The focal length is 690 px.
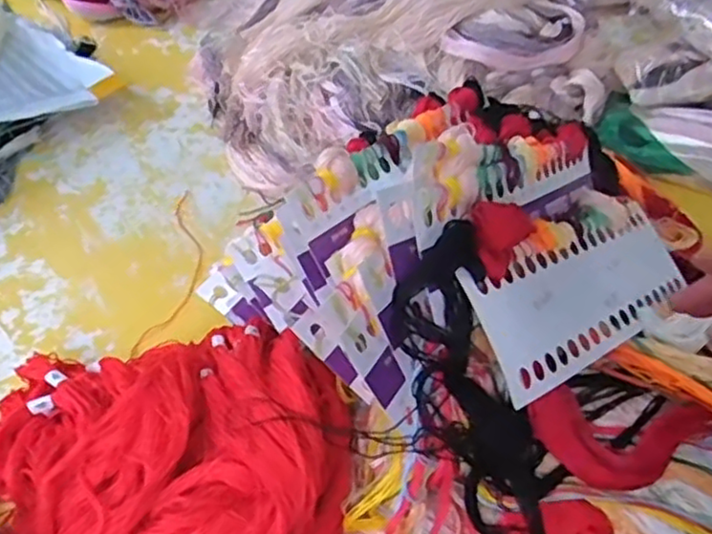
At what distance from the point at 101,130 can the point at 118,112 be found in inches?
1.51

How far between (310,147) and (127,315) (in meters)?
0.258

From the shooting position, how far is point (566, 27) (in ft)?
2.741

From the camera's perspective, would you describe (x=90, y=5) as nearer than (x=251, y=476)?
No

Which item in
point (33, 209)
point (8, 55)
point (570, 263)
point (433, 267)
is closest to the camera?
point (433, 267)

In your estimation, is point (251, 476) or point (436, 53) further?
point (436, 53)

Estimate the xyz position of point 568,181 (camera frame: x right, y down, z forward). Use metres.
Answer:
(0.159, -0.064, 0.518)

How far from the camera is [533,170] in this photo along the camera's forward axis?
47.1cm

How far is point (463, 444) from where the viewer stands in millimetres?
401

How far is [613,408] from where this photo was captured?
0.438 metres

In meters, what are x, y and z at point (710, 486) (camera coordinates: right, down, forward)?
(0.215, 0.133, 0.413)

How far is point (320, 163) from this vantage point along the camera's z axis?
434 millimetres

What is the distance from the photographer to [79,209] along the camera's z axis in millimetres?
672

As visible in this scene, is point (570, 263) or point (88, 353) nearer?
point (570, 263)

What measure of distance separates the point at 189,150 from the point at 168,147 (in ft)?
0.075

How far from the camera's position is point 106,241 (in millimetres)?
646

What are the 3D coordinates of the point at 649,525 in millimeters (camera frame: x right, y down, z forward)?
(174, 153, 402)

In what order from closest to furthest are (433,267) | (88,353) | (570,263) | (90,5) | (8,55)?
1. (433,267)
2. (570,263)
3. (88,353)
4. (8,55)
5. (90,5)

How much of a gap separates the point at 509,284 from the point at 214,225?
13.93 inches

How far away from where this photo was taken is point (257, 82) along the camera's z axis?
757mm

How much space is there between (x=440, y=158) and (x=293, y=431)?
18.4cm

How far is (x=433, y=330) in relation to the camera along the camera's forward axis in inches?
14.88

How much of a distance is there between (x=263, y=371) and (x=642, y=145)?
1.676 feet
